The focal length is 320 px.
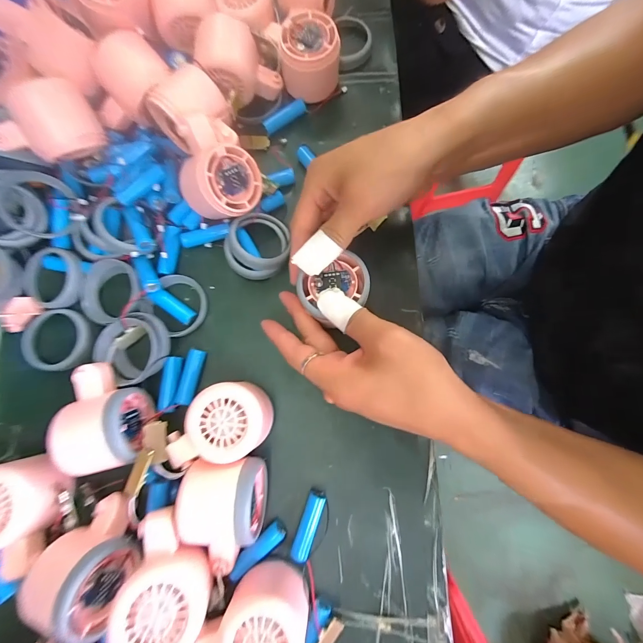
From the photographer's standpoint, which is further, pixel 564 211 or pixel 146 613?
pixel 564 211

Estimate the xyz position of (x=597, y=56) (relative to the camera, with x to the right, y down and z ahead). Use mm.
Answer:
(205, -197, 238)

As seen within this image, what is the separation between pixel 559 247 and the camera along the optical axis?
0.371 meters

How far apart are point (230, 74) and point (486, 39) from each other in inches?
17.52

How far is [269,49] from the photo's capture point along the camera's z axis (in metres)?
0.323

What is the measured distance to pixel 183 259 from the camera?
12.73 inches

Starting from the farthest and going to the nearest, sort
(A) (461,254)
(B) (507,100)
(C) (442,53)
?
(C) (442,53), (A) (461,254), (B) (507,100)

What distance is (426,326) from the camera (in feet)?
1.541

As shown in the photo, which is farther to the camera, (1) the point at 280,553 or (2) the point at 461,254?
(2) the point at 461,254

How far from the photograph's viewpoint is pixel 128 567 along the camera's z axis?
244mm

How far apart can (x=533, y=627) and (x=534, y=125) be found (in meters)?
1.196

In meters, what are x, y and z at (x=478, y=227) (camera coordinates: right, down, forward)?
(0.199, -0.119, 0.406)

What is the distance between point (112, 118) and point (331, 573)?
46.0 cm

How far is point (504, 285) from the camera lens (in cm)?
42.1

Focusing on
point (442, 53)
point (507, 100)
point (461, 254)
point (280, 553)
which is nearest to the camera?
point (507, 100)

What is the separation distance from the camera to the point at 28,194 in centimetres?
29.7

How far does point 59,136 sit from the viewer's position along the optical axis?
0.271 metres

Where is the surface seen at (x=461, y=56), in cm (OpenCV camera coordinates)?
(23.3, -44.1, 53.3)

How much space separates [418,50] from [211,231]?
510 millimetres

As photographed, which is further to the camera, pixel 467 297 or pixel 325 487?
pixel 467 297

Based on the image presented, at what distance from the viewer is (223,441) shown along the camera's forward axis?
0.779ft

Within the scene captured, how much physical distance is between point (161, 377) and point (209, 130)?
0.723 feet

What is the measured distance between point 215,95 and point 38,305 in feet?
0.847
